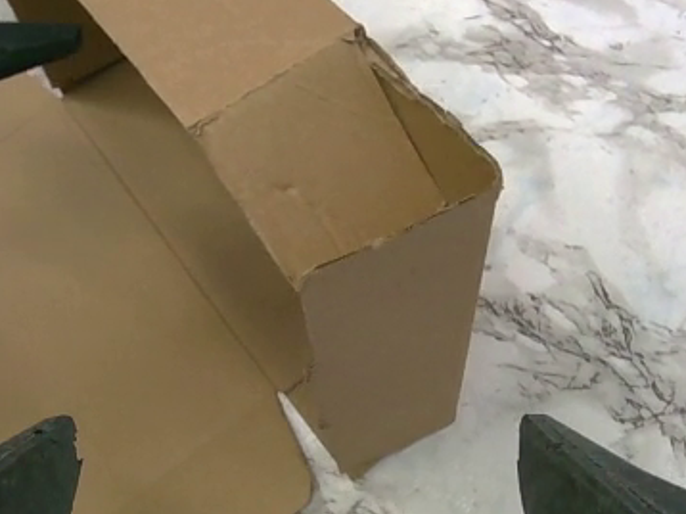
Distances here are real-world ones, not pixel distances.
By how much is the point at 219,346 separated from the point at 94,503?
10.0 cm

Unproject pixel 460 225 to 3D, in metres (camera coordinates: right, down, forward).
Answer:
(0.031, -0.008, 0.204)

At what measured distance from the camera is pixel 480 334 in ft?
1.193

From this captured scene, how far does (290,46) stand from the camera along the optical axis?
22.4cm

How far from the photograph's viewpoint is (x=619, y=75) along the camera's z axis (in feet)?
1.352

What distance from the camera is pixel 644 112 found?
15.71 inches

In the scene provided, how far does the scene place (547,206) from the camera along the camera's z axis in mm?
387

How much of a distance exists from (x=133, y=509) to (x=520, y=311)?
0.212 m

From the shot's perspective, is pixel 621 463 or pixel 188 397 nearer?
pixel 621 463

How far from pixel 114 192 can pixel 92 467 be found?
0.162 meters

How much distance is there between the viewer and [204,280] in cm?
40.7

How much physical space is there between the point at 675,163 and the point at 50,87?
0.380 m

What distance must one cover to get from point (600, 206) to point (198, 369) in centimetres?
21.9

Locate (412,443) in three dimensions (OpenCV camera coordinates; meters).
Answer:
(0.033, 0.087, 0.346)

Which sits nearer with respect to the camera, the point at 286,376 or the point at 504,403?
the point at 504,403

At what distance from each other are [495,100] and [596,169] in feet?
0.226

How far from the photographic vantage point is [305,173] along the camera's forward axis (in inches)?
8.47

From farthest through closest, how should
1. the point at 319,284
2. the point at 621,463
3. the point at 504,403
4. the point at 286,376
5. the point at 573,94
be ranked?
the point at 573,94, the point at 286,376, the point at 504,403, the point at 319,284, the point at 621,463

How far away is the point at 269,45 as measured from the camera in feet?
0.739

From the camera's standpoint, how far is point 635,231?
0.371 m

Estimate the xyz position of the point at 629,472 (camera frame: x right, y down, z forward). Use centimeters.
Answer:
(4.1, 3.1, 10.6)

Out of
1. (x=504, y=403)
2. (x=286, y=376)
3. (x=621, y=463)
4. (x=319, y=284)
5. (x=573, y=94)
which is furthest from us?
(x=573, y=94)

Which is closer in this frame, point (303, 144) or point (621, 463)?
point (621, 463)
